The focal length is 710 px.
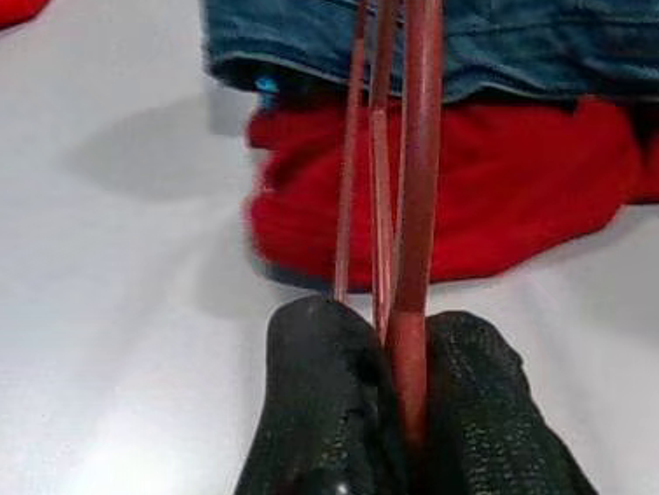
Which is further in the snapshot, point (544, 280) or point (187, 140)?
point (187, 140)

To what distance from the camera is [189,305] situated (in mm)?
243

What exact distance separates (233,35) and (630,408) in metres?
0.196

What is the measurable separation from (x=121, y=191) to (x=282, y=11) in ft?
0.332

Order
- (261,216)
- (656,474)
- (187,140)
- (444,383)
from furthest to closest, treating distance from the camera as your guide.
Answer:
(187,140) > (261,216) > (656,474) > (444,383)

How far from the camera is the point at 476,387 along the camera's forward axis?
2.82 inches

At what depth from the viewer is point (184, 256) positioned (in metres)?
0.266

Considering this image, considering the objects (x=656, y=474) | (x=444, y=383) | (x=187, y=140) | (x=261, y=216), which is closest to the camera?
(x=444, y=383)

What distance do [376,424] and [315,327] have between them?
0.056ft

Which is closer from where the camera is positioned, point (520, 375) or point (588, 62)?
point (520, 375)

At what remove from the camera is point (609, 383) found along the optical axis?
0.202 metres

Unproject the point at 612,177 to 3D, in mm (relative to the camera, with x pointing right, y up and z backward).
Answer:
(103, 25, -257)

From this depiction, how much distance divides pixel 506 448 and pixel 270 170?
0.693 ft

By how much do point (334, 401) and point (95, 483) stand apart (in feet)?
0.472

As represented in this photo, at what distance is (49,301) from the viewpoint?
0.250 metres

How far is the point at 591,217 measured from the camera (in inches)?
9.79

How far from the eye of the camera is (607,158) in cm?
26.1

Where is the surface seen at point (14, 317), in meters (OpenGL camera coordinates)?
(-0.108, -0.024, -0.244)

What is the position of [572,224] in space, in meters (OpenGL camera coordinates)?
(0.084, 0.008, -0.247)

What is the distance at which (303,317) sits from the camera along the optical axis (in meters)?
0.085

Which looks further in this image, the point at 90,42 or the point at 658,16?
the point at 90,42

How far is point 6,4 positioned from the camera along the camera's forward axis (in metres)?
0.477

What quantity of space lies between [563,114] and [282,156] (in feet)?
0.368
